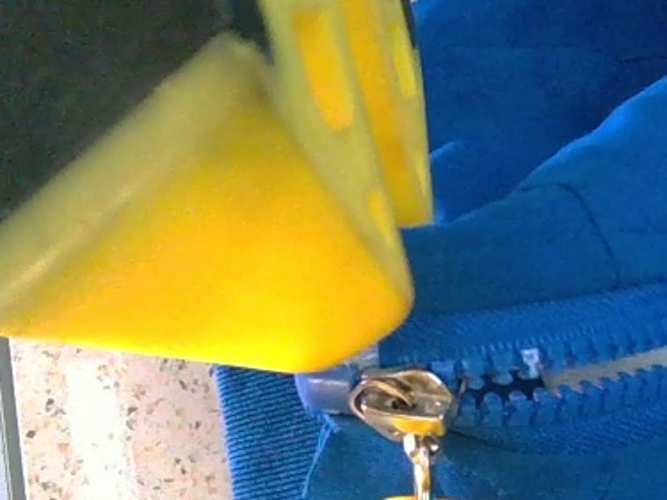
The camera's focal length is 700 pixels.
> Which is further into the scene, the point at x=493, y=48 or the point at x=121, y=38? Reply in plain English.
Between the point at x=121, y=38 and the point at x=493, y=48, the one that lies farther from the camera is the point at x=493, y=48.
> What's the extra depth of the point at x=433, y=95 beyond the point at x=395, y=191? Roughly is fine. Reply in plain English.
The camera's distance to the point at x=433, y=95 is greater than its distance to the point at x=395, y=191 by 13 cm.
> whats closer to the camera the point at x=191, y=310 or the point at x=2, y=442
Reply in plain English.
Depth-wise, of the point at x=191, y=310 and the point at x=2, y=442, the nearer is the point at x=191, y=310.
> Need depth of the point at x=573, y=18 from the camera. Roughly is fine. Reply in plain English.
The camera is separated from the point at x=573, y=18 by 23 cm.
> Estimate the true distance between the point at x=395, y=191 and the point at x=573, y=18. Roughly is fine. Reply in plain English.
As the crow flies, the point at x=395, y=191 to the point at x=573, y=18 is 18 cm.
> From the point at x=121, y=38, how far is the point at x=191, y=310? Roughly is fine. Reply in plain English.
The 3D distance between the point at x=121, y=38 and the point at x=191, y=310 comes to 2 cm.
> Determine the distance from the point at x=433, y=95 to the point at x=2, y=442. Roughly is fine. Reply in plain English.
The Euclidean distance from the point at x=433, y=95 to the point at x=2, y=442 measures 17 cm.
